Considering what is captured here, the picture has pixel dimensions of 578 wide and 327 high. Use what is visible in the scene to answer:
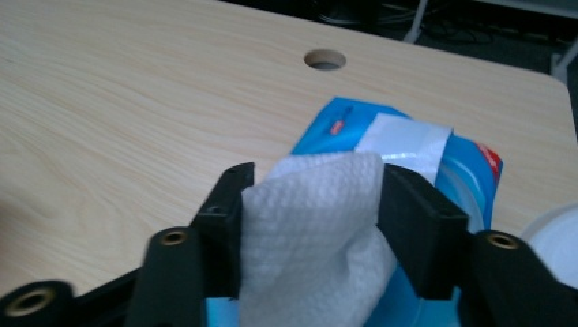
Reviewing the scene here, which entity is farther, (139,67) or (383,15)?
(383,15)

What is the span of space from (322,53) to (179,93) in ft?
0.567

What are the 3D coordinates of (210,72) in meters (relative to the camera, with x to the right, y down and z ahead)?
(-0.088, -0.103, 0.335)

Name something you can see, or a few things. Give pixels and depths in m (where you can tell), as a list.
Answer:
- blue pack (470,164)
- white wipe (310,239): 0.087 m

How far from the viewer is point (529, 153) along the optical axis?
0.246 m

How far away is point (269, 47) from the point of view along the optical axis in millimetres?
371

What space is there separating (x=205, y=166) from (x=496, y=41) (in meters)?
1.988

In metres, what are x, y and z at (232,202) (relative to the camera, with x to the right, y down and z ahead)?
(-0.014, 0.010, 0.076)

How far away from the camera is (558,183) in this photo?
0.740ft

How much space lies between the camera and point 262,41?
38.0cm

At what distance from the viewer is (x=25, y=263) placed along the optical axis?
192 mm

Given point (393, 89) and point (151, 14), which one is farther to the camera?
point (151, 14)

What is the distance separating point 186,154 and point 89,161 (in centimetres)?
8.2

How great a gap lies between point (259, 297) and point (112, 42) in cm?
42.8

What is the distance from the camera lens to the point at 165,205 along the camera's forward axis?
22.0cm

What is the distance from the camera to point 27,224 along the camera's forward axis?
0.694 feet

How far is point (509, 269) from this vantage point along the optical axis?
0.056 meters
